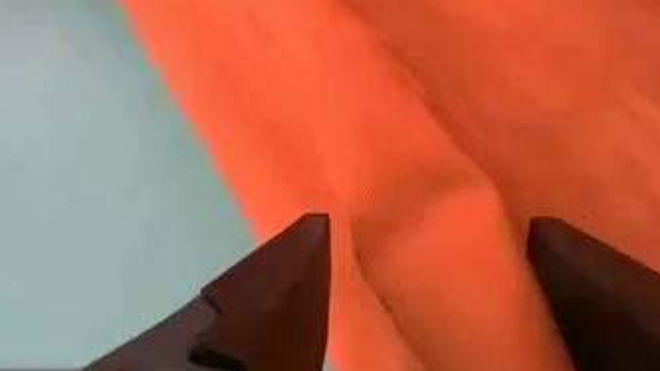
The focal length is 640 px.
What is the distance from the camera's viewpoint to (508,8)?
0.495ft

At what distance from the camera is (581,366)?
8.6 cm

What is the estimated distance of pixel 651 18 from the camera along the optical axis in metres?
0.137

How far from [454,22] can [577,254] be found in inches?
3.41

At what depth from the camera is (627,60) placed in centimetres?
13.8

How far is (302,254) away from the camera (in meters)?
0.089

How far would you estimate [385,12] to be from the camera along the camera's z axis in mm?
164

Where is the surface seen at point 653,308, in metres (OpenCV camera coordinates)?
(0.036, 0.014, 0.070)

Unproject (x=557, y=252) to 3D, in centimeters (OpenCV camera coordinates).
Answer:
(3.2, 0.9, 9.0)

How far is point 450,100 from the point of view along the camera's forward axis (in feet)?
0.506

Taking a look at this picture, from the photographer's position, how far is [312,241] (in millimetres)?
94

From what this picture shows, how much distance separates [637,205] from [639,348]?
0.072m

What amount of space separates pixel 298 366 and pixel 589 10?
10.7 cm

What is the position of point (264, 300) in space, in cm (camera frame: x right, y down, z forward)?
(-0.7, 1.3, 7.5)

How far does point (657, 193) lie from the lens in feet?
0.432

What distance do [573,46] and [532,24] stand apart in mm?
11

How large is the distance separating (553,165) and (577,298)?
6.3 centimetres
